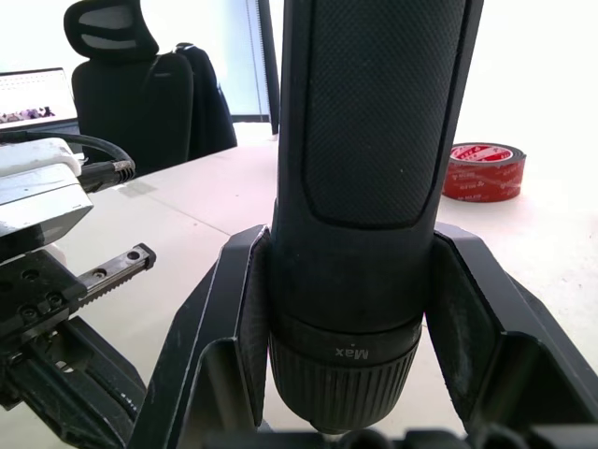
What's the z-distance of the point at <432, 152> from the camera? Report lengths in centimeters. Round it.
7 cm.
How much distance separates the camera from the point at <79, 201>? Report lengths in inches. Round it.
5 in.
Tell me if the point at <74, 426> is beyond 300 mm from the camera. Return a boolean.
False
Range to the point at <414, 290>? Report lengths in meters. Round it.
0.08 m.
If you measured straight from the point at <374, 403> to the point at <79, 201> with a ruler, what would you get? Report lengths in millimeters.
109 mm.
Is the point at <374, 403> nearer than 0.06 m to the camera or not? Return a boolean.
False
